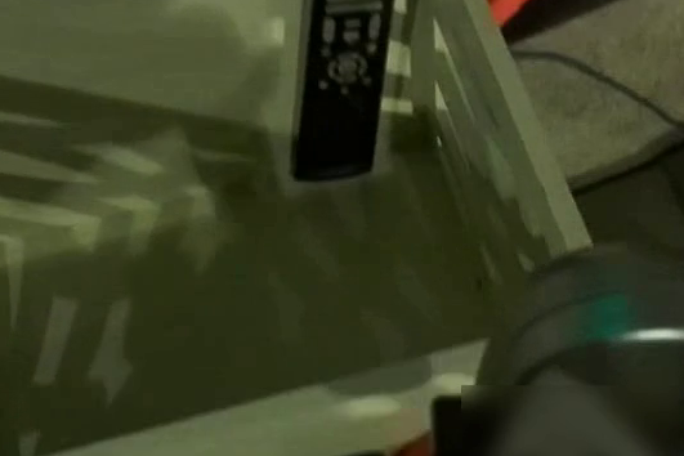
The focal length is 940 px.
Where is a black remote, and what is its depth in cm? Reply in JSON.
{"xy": [345, 40], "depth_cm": 61.5}
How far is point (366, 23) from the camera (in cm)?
60.9
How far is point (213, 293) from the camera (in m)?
0.714
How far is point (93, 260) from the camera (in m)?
0.728
